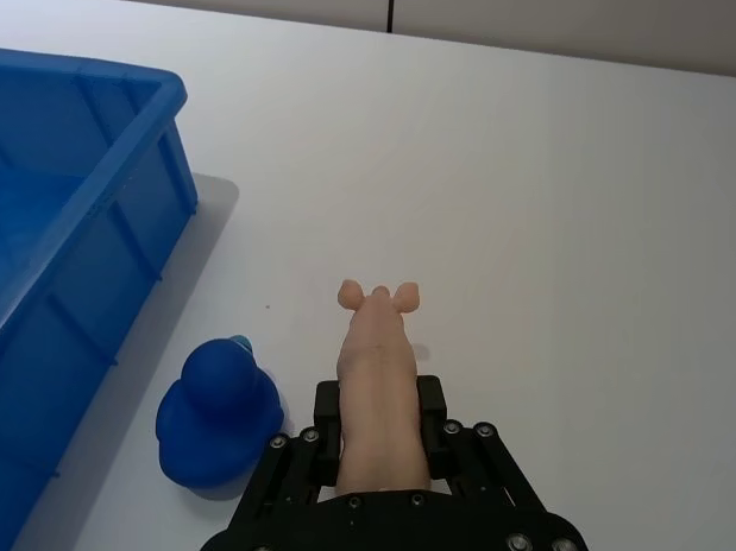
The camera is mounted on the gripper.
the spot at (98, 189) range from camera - 17.6 cm
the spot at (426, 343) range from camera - 21.9 cm
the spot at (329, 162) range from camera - 29.6 cm
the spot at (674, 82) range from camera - 37.8 cm
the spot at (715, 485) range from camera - 19.0 cm
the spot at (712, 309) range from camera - 24.3 cm
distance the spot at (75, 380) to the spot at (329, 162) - 18.5 cm
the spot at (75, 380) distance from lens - 17.9 cm
